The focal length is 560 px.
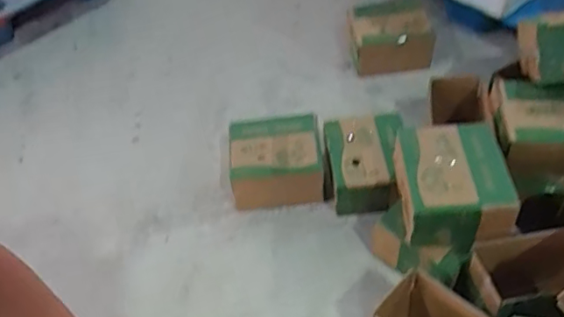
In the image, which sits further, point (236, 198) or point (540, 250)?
point (236, 198)

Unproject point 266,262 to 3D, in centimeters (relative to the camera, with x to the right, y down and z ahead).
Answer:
(-3.8, 25.9, 139.6)

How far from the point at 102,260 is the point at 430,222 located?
0.781 meters

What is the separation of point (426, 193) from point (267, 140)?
49.7 cm

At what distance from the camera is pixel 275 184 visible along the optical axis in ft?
4.705

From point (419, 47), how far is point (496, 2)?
0.271 m

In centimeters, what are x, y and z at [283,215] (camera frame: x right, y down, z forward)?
(0.3, 15.0, 146.6)

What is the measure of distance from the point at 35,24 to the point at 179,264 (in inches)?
46.46

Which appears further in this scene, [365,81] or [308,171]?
[365,81]

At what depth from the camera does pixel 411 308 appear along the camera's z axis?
3.901 feet

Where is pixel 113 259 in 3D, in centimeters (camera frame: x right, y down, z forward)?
(-41.3, 24.8, 137.0)

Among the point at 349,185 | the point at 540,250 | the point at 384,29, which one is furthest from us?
the point at 384,29

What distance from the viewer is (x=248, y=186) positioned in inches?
56.29

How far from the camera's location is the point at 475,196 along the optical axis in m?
1.154

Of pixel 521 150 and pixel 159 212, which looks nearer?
pixel 521 150

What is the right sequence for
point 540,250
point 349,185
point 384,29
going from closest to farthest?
point 540,250 < point 349,185 < point 384,29

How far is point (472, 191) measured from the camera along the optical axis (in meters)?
1.158

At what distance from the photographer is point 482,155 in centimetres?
124.4

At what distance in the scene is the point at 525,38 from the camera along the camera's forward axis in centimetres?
152.7

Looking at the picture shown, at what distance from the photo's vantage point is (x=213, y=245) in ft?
4.597

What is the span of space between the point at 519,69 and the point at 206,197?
36.50 inches

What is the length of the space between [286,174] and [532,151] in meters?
0.579

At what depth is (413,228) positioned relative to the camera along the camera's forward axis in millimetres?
1173
